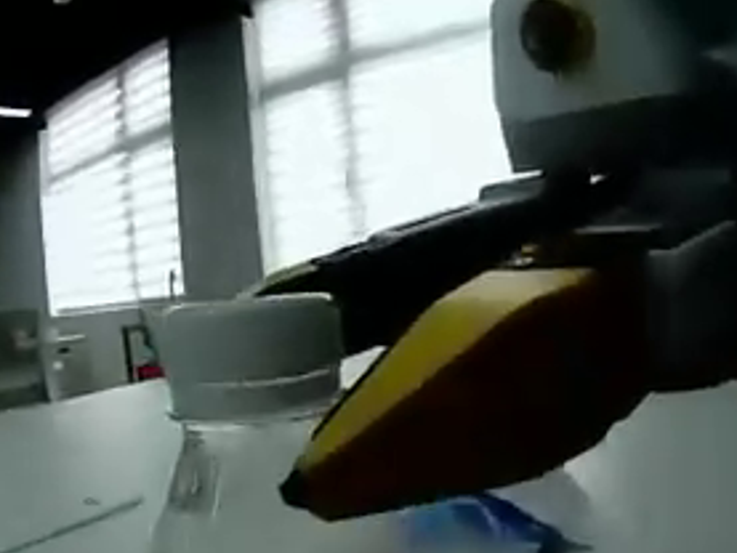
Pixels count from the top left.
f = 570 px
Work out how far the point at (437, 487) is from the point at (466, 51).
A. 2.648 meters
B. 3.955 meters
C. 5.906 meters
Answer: A
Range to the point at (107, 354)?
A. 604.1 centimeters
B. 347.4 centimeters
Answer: B
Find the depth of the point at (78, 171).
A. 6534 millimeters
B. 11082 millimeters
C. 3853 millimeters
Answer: C
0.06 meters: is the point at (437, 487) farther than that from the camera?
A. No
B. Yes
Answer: B
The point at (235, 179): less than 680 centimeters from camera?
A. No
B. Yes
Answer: B
